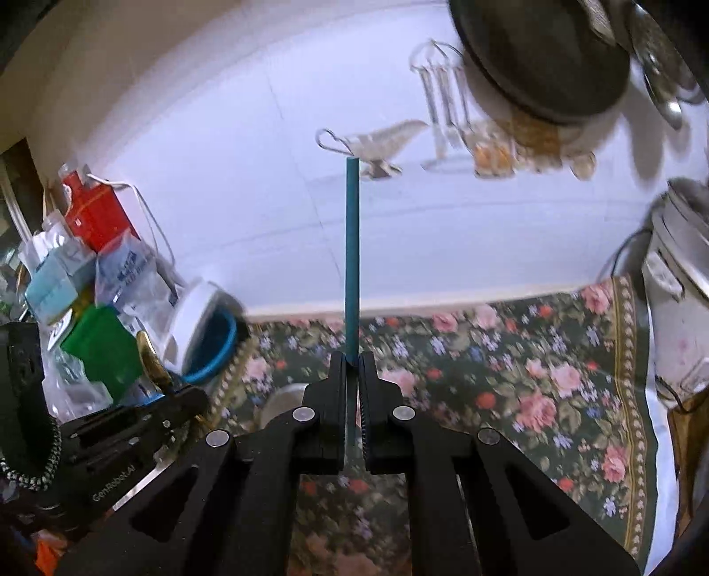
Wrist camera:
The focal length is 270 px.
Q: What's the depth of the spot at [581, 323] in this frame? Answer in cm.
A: 29.0
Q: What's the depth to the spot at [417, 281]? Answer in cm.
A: 41.9
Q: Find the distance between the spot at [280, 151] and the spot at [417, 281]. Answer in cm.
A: 27.7
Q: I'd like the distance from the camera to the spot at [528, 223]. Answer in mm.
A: 308
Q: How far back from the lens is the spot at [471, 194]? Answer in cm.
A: 30.6
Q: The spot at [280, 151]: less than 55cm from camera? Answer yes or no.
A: yes
